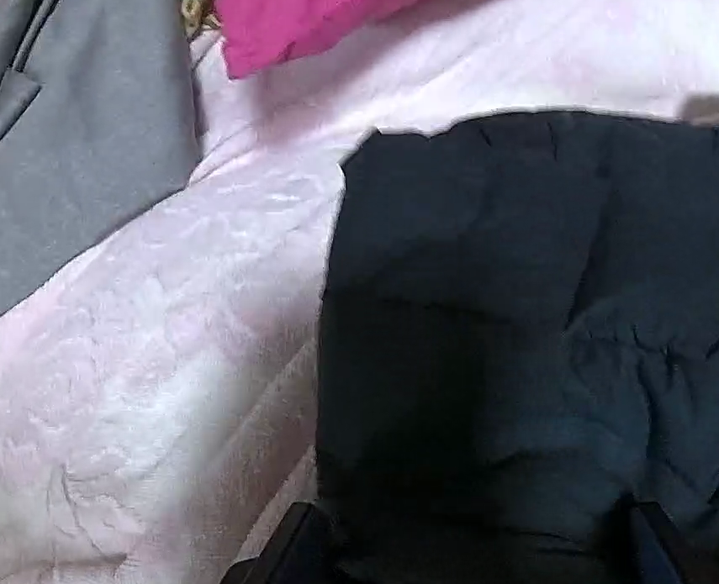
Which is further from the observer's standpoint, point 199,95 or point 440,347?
point 199,95

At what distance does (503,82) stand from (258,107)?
0.180m

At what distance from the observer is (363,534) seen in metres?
0.115

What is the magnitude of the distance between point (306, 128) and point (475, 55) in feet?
0.402

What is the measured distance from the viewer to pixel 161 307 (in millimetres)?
260

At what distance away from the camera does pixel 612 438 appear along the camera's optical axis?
105 millimetres

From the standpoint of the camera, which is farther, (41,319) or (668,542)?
(41,319)

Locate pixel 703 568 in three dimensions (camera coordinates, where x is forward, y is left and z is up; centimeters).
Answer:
(6.6, -6.0, -4.8)

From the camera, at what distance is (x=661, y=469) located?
97mm

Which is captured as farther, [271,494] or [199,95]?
[199,95]

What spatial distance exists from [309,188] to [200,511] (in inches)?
7.23

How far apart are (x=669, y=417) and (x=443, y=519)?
0.059m

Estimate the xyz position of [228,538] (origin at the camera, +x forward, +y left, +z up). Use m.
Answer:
(0.153, 0.047, -0.079)

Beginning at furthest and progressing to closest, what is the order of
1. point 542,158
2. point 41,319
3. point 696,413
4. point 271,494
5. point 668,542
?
1. point 41,319
2. point 542,158
3. point 271,494
4. point 696,413
5. point 668,542

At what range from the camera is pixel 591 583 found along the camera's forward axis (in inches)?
3.51

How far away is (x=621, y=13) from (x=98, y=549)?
0.420 metres

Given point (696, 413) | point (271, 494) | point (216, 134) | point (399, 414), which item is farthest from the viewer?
point (216, 134)

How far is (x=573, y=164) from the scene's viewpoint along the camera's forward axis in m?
0.190

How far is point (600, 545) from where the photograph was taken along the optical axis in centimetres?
9.4

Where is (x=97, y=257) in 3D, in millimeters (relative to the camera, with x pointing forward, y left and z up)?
(320, 181, 29)

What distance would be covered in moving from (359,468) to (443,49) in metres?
0.288

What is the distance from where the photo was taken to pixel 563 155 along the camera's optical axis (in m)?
0.195

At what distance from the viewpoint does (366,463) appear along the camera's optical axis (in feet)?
0.409
